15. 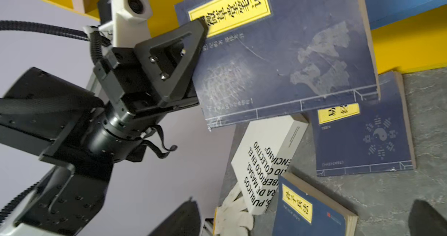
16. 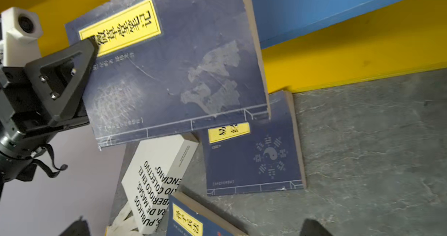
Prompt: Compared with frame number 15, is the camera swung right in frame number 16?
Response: yes

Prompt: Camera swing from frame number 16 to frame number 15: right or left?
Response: left

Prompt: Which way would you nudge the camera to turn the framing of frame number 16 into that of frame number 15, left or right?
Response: left

